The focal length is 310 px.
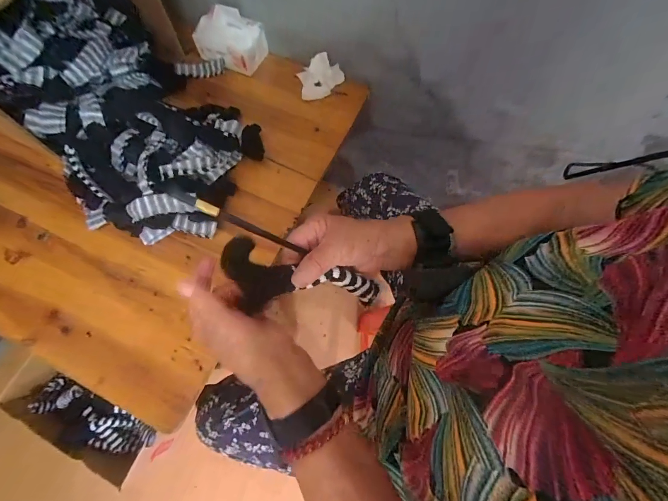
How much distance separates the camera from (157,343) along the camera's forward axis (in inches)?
19.97

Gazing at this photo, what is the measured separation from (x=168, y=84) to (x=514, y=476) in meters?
0.79

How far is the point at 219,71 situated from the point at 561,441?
2.722 feet

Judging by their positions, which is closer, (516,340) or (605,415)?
(605,415)

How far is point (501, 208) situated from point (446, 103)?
0.42 meters

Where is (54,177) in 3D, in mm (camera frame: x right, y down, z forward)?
(-542, -142, 610)

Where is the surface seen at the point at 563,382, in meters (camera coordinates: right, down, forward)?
(0.138, 0.079, 0.189)

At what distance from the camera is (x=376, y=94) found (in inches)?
27.73

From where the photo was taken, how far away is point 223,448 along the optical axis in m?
0.48

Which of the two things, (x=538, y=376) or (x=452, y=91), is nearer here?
(x=538, y=376)

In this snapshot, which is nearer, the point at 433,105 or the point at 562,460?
the point at 562,460

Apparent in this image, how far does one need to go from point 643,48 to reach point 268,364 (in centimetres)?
67.9

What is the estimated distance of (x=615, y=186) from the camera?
0.985ft

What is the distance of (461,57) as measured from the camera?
0.57 m

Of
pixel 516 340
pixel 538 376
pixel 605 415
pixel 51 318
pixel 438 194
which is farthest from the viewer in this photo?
pixel 438 194

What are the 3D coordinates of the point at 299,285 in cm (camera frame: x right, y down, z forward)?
(-3.3, 3.4, 30.7)

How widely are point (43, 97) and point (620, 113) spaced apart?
97.6cm

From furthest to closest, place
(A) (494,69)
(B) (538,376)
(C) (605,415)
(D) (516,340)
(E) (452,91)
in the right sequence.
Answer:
(E) (452,91)
(A) (494,69)
(D) (516,340)
(B) (538,376)
(C) (605,415)

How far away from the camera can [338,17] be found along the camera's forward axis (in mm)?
554

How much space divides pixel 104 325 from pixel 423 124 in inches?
29.63

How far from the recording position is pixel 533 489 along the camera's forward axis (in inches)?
6.82

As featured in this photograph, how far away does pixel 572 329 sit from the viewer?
0.21 m

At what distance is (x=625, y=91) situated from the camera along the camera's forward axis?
1.688 ft
